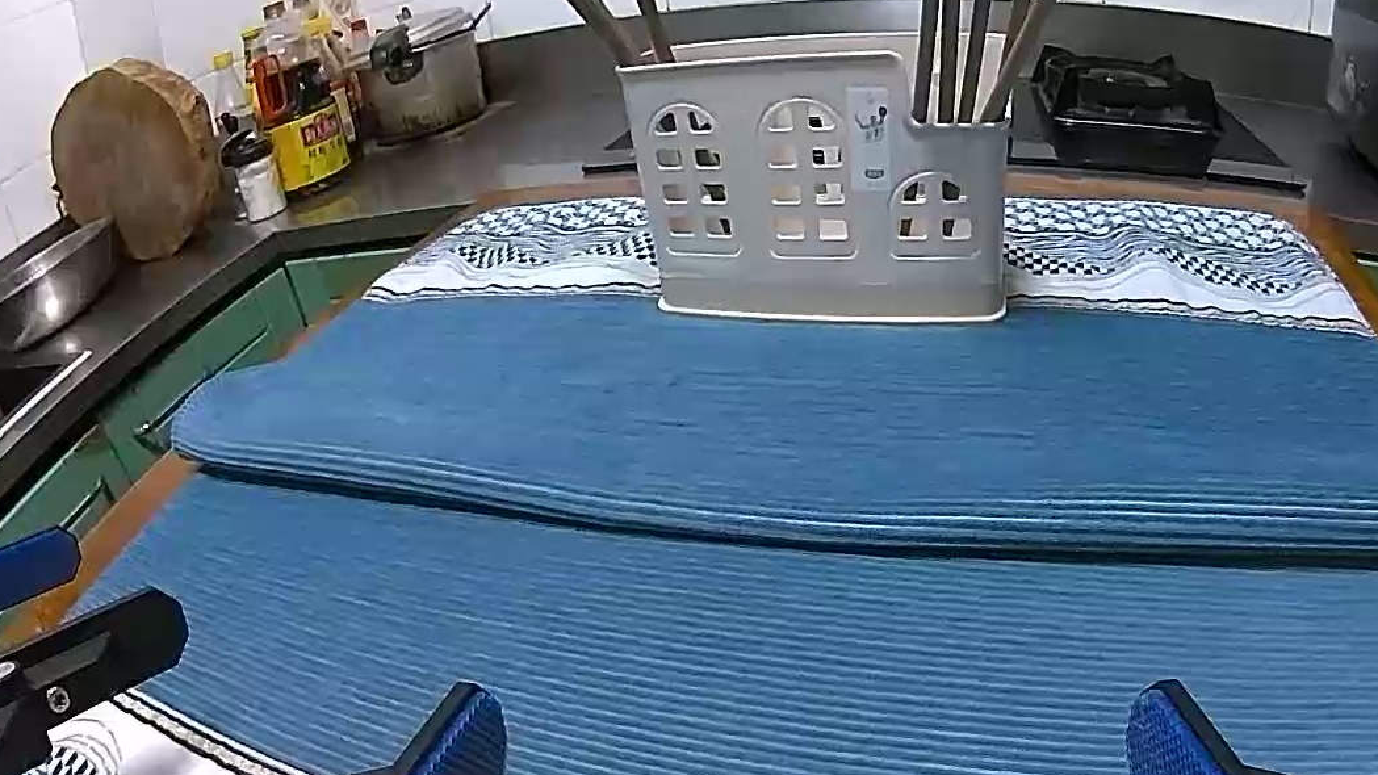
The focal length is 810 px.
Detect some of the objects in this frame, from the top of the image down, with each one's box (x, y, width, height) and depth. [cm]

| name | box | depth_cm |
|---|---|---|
| metal cooking pot | [363, 8, 123, 134] | 100.1 |
| black gas stove | [1008, 46, 300, 148] | 79.5 |

